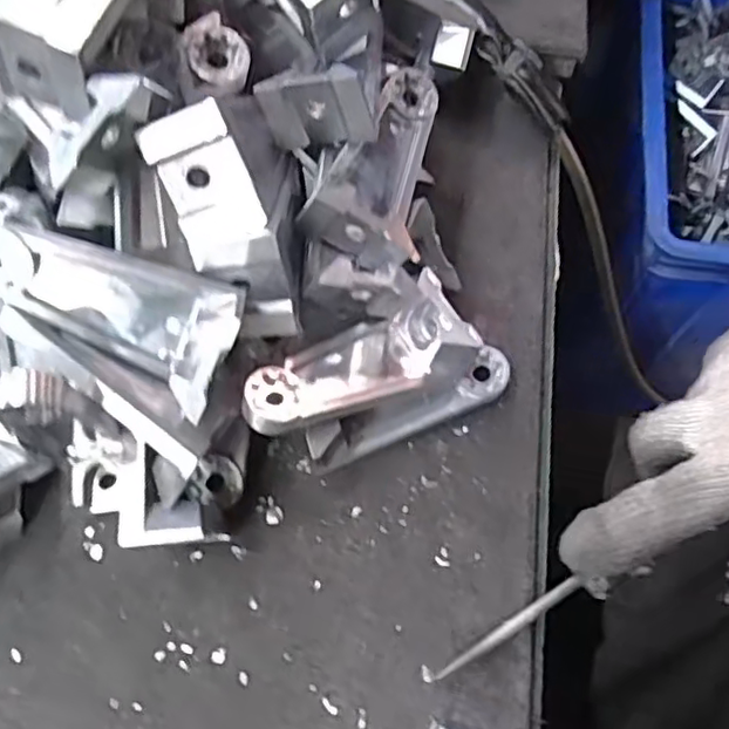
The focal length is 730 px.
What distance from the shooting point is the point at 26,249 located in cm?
25.6

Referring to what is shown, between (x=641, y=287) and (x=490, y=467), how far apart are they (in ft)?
1.217

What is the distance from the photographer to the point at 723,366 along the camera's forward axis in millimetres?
302

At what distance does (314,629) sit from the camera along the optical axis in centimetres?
29.9

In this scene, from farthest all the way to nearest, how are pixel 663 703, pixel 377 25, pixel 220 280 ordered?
pixel 663 703 > pixel 377 25 > pixel 220 280

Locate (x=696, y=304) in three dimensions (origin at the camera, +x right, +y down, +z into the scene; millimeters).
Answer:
(286, -52, 623)

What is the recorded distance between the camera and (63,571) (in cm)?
31.0

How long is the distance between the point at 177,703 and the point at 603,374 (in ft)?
1.697

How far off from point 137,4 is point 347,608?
0.251 meters

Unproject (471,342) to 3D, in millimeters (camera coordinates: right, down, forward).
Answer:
(44, -9, 300)

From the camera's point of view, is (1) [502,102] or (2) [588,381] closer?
(1) [502,102]

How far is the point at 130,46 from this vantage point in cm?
26.6

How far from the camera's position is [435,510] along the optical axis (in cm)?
31.6

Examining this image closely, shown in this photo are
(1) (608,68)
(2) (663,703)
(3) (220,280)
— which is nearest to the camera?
(3) (220,280)

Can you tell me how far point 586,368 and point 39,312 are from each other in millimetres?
537

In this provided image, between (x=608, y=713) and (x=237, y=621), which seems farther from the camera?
(x=608, y=713)

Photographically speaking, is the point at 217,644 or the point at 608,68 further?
the point at 608,68

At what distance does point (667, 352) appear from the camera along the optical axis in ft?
2.315

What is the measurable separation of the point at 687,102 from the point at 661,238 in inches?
11.08

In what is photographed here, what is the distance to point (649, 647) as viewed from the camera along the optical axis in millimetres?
381

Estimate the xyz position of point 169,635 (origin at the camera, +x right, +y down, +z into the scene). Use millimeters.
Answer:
(-80, 112, 299)

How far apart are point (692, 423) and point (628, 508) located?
0.051m

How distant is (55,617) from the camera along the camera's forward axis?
303 mm
